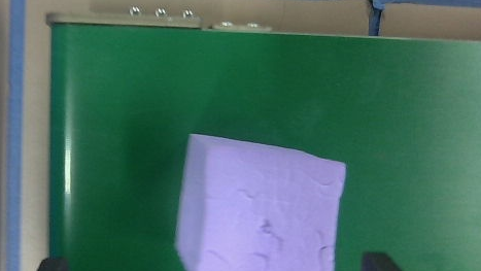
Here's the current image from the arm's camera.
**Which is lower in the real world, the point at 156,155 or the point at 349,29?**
point at 349,29

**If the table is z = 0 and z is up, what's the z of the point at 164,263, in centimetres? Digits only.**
7.0

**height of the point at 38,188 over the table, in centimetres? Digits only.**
0.0

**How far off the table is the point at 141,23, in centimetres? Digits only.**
7.0

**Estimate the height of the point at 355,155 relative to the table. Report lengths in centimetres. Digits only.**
6.9

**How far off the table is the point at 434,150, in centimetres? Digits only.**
6.8

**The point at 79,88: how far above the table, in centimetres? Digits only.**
6.9

